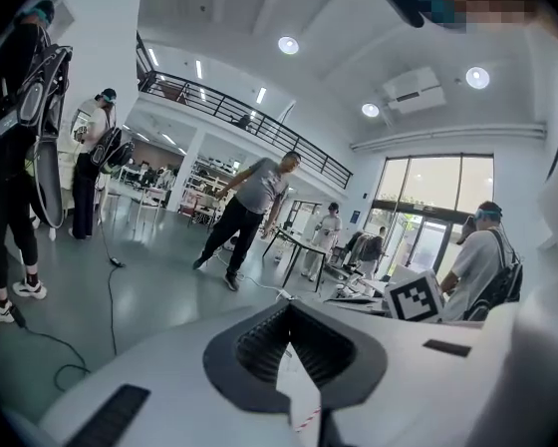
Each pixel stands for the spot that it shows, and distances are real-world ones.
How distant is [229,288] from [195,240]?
1579 mm

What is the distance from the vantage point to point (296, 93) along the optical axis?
15.038 ft

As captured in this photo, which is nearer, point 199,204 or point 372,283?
point 372,283

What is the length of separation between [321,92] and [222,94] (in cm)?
366.4

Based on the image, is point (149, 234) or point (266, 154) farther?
point (266, 154)

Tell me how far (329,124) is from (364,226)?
13.870 ft

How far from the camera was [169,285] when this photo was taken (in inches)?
51.98

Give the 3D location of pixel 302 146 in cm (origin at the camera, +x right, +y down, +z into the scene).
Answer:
(83.7, -284.9, 513.7)

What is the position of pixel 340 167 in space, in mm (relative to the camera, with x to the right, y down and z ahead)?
(2532, -2361, 5763)

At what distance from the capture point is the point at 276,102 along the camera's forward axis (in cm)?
582.6

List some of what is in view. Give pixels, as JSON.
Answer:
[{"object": "straw", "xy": [309, 419]}]

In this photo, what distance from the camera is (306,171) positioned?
506.5cm

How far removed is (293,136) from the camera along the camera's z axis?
201.11 inches

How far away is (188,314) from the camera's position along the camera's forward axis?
1.10m

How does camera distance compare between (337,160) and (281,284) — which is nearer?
(281,284)

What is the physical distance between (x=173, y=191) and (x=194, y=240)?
2140 mm

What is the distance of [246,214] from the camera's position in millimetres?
1739

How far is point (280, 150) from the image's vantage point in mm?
4535
